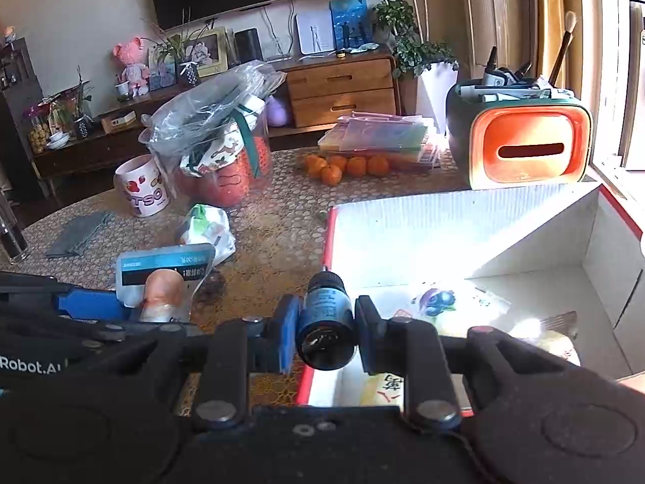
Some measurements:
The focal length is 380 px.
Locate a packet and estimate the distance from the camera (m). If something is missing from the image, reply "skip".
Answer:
(133,264), 0.196m
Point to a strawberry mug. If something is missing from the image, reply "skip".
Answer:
(144,186)
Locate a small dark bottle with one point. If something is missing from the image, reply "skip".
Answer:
(325,319)
